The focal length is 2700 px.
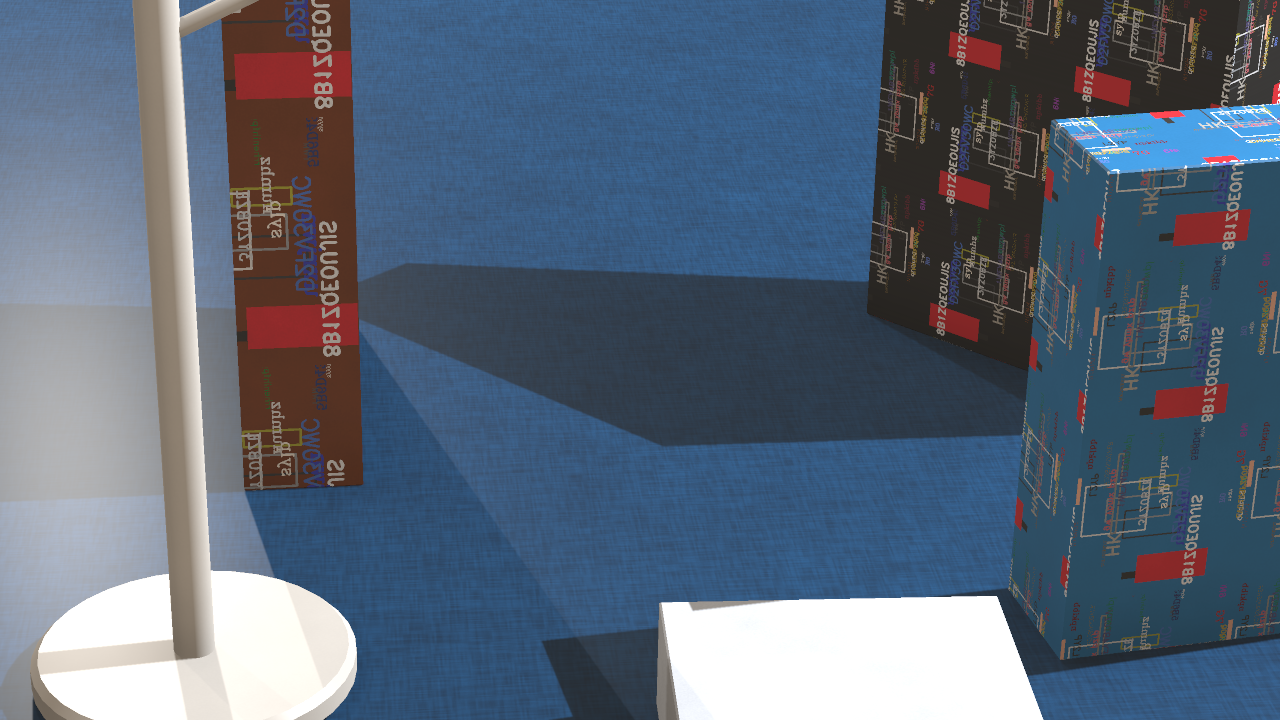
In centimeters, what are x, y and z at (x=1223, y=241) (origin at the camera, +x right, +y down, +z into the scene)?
(22.6, -4.6, 104.3)

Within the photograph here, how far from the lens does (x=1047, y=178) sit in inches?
42.43

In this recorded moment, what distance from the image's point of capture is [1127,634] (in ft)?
3.652

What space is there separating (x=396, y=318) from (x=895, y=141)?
0.274 meters

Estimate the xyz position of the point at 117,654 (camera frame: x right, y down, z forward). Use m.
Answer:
(-0.208, 0.117, 1.075)

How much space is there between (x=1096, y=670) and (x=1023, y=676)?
105mm

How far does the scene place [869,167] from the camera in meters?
1.610

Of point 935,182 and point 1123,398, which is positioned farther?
point 935,182

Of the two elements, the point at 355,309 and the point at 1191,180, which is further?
the point at 355,309

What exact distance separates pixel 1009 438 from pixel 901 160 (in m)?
0.166

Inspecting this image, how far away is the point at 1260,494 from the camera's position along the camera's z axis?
1099 mm

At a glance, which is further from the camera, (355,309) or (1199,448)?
(355,309)

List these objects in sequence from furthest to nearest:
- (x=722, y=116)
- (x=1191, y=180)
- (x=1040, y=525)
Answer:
(x=722, y=116), (x=1040, y=525), (x=1191, y=180)

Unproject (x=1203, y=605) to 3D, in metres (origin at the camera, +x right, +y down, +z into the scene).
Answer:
(0.233, 0.102, 1.116)

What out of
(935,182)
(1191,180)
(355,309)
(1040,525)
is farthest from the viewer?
(935,182)

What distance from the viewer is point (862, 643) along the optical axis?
102.9cm

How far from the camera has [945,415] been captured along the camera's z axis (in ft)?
4.308

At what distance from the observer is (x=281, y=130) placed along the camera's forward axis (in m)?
1.157

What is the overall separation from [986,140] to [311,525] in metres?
0.388

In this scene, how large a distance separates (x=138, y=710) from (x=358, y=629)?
0.115 metres

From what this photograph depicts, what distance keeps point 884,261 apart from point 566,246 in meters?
0.192

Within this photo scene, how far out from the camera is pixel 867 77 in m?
1.756

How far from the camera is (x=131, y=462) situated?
1.252 meters
